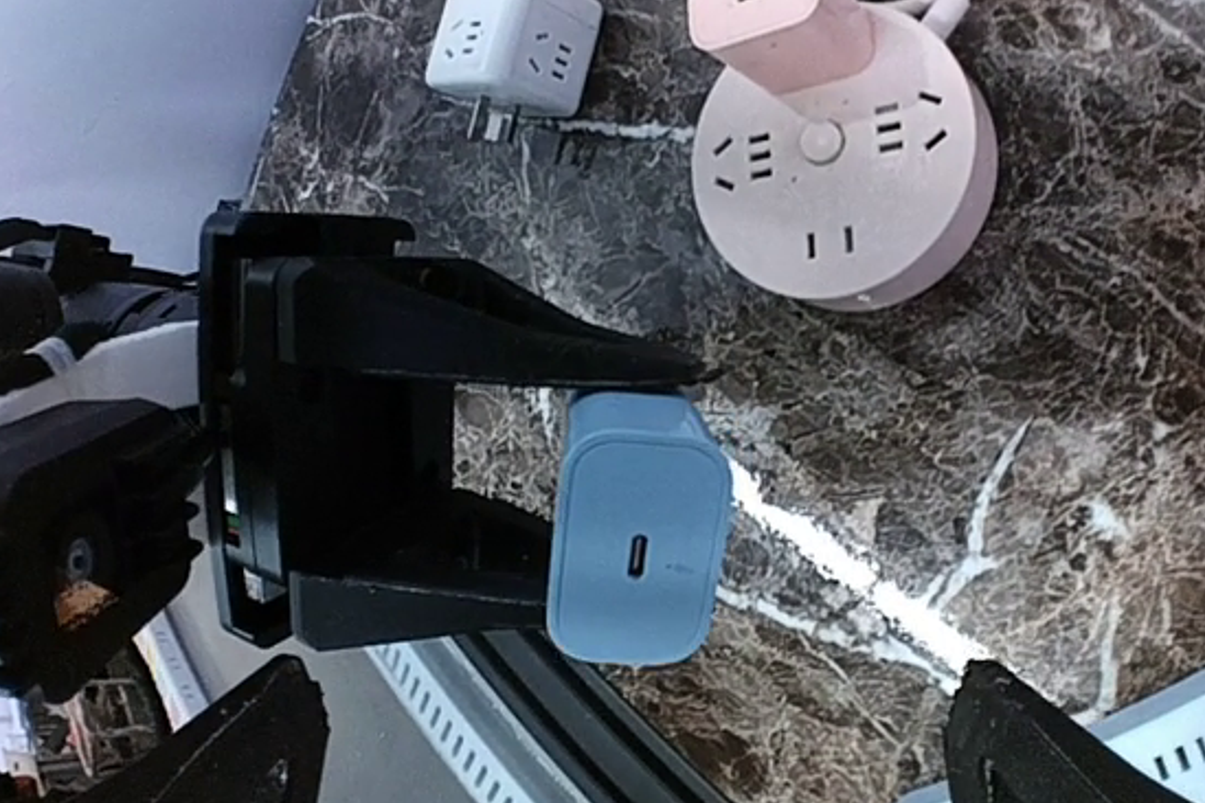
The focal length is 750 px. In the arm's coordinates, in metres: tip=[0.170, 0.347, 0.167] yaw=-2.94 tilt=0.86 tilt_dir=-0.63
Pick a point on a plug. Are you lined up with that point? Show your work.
Plug: pixel (516, 31)
Where the gripper would land if it went straight down: (950, 551)
Error right in the image: about -0.148 m
Error up in the image: about 0.206 m
Image right, in the arm's axes = (cos(yaw), sin(yaw)) = (cos(-2.94), sin(-2.94)) = (-0.980, -0.200)
Image up, in the arm's axes = (-sin(yaw), cos(yaw)) = (0.200, -0.980)
Move = error right * image right + error up * image up = -0.148 * (-0.980, -0.200) + 0.206 * (0.200, -0.980) = (0.186, -0.172) m
New position = tip + move = (0.170, 0.347) + (0.186, -0.172) = (0.356, 0.175) m
Distance to move = sqrt(0.186^2 + (-0.172)^2) = 0.253 m
Lined up (within 0.02 m)? 0.253 >= 0.02, so no
